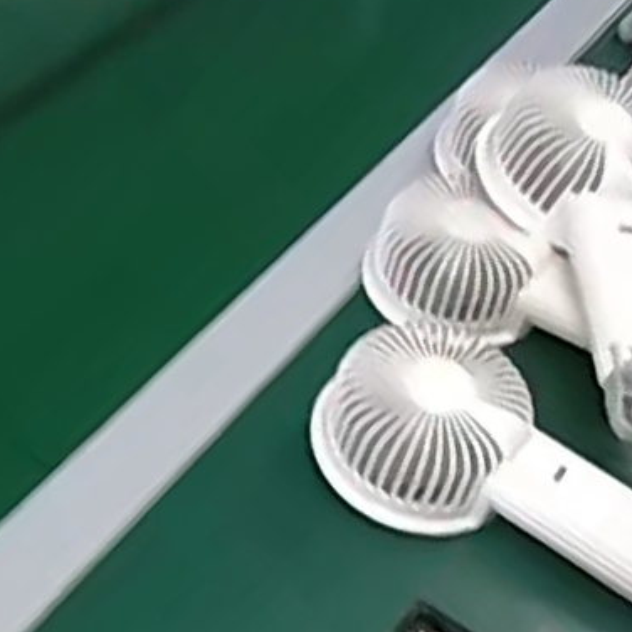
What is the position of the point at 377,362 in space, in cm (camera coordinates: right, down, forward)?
(2.5, 1.9, 44.1)

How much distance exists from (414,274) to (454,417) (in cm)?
9.6

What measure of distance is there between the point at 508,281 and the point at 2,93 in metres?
0.48

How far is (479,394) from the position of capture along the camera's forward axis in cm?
43.3

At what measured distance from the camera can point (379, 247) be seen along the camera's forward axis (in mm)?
517

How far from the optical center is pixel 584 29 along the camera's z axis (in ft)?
2.53

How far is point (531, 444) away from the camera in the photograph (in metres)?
0.43

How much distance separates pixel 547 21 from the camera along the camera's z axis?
780 millimetres

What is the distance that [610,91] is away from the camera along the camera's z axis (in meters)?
0.52

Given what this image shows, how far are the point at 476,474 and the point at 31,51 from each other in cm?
54.8

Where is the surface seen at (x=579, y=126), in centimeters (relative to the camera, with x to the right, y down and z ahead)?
(11.7, -8.4, 49.6)

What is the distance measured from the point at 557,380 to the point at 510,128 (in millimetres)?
119

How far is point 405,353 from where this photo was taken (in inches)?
17.61

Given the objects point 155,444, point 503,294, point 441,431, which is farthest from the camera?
point 155,444

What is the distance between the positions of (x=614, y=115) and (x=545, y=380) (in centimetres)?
12.6

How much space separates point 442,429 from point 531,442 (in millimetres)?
37

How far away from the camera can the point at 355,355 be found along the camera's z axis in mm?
447

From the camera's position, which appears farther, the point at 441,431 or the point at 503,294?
the point at 503,294

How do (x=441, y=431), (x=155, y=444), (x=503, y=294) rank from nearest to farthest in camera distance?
(x=441, y=431)
(x=503, y=294)
(x=155, y=444)

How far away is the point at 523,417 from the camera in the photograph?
0.44m

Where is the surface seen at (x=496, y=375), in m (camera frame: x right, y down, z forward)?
(0.074, 0.025, 0.448)

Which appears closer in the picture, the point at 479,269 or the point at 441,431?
the point at 441,431

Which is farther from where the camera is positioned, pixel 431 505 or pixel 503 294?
pixel 503 294
